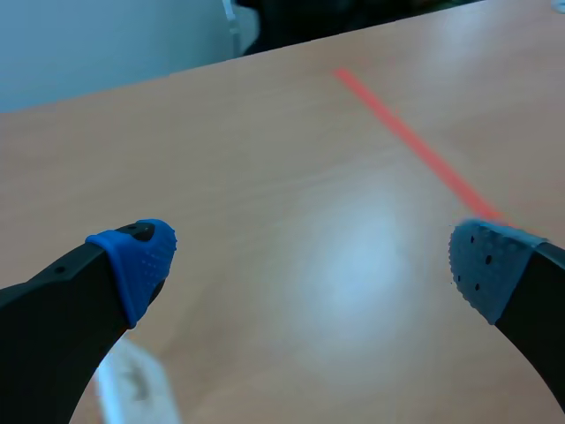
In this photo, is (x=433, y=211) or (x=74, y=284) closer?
(x=74, y=284)

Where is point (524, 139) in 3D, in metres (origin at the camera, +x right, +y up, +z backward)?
(0.265, 0.089, -0.381)

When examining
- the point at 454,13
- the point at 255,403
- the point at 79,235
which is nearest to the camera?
the point at 255,403

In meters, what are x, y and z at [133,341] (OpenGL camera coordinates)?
(-0.116, -0.093, -0.263)

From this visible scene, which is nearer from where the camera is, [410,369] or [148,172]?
[410,369]

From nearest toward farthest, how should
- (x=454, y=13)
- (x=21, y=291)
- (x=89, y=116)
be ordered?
1. (x=21, y=291)
2. (x=89, y=116)
3. (x=454, y=13)

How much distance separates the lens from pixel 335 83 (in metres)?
0.45

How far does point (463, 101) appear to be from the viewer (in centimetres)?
42.3

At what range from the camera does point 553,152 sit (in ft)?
1.21

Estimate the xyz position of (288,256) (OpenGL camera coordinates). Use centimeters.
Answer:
(0.2, -3.3, -30.2)

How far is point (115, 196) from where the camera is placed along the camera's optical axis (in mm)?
351

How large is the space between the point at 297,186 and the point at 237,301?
0.13 metres

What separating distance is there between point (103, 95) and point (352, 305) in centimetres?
41.6

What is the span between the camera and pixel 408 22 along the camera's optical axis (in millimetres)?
544

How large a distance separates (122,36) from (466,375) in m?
0.96

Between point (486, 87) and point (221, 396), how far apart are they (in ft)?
1.52

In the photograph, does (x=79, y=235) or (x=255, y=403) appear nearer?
(x=255, y=403)

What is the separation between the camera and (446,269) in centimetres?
28.9

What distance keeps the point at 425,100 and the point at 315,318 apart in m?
0.31

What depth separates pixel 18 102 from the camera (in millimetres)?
735

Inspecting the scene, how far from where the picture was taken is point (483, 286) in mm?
95

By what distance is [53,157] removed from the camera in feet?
1.28

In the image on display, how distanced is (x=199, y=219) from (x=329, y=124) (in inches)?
7.44
